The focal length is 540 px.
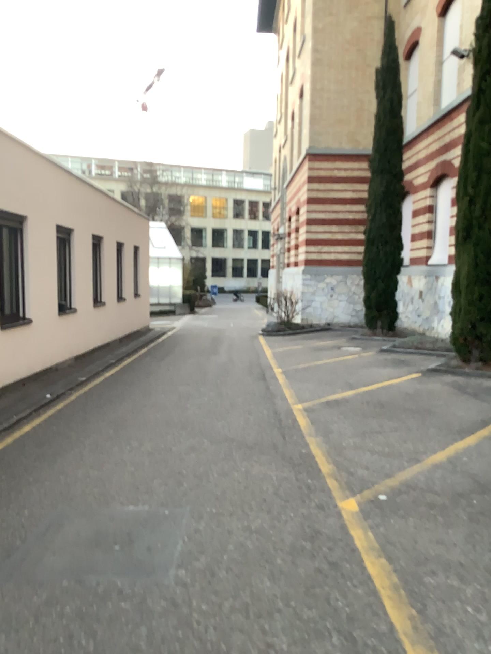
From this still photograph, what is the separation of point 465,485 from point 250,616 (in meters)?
2.34

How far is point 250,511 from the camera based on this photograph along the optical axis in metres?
3.88

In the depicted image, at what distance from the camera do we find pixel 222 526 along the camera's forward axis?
144 inches

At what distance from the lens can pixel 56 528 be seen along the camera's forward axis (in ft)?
11.8

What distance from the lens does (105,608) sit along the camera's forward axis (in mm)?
2713

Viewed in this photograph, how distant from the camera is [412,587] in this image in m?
2.88

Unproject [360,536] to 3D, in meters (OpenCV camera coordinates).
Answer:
(0.75, 1.40, 3.45)

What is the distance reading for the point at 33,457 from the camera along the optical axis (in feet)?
15.9

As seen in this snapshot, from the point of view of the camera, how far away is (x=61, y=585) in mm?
2916

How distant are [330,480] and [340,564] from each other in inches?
49.5

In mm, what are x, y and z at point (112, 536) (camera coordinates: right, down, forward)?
(-859, 1412, 3488)

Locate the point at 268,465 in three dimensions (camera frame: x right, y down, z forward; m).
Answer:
(0.21, 1.29, 4.76)

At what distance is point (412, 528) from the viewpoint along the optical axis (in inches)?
140

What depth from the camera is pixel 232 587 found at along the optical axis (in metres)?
2.91
